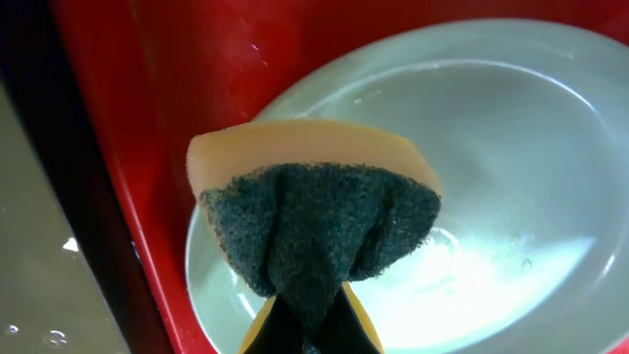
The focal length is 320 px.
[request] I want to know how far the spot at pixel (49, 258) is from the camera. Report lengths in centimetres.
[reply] 13.0 cm
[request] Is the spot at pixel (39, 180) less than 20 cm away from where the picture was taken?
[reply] yep
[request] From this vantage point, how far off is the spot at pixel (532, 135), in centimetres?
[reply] 11.4 cm
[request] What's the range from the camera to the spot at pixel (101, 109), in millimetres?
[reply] 95 mm
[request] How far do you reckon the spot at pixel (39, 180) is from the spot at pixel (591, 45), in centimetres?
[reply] 19.1 cm
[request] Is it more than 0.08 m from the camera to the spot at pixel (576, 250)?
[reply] yep
